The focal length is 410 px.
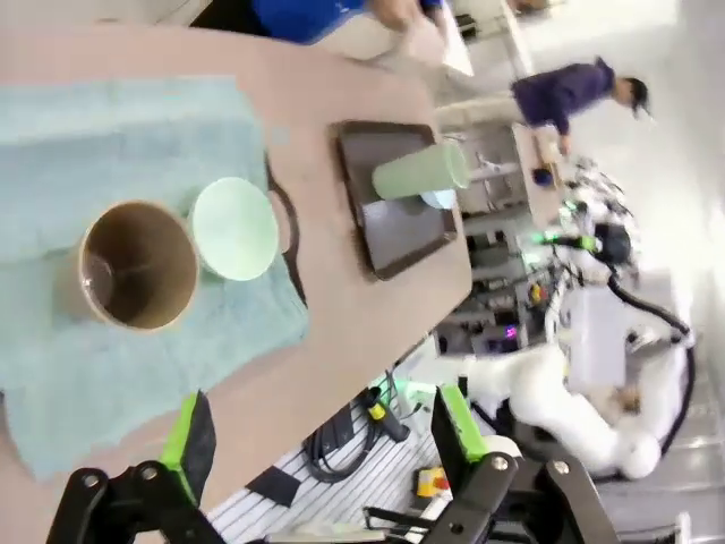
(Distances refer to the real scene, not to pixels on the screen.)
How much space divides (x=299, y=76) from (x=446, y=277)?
579 mm

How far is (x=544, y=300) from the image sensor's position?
7.714 feet

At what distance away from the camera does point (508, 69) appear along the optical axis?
132.10 inches

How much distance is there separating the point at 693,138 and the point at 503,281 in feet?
9.28

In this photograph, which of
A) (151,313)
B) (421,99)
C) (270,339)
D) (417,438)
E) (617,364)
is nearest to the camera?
(151,313)

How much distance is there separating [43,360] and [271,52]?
537 millimetres

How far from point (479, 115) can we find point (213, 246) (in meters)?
2.56

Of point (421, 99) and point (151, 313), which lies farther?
point (421, 99)

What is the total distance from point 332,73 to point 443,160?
0.27 meters

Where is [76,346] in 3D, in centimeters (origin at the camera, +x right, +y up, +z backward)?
(-26.2, -6.2, -32.3)

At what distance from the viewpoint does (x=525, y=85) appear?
225.1 cm

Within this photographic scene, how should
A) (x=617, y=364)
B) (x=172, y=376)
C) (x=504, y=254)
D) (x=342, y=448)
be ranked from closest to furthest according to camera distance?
(x=172, y=376) → (x=342, y=448) → (x=617, y=364) → (x=504, y=254)

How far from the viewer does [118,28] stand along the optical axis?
1.212 feet

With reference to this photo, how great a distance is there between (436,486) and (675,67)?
4212 millimetres

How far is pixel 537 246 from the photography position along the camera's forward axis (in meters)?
2.39

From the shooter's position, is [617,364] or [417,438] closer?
[417,438]

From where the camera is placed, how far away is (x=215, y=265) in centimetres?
40.6

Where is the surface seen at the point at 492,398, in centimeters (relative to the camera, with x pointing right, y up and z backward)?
(34.0, -28.9, -94.7)

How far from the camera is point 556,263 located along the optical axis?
8.604ft

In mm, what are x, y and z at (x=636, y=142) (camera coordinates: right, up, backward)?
(2808, 1380, -3254)

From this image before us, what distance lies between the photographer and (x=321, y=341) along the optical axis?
611 mm

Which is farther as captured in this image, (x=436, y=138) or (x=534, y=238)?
(x=534, y=238)

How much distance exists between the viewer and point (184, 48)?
447 mm
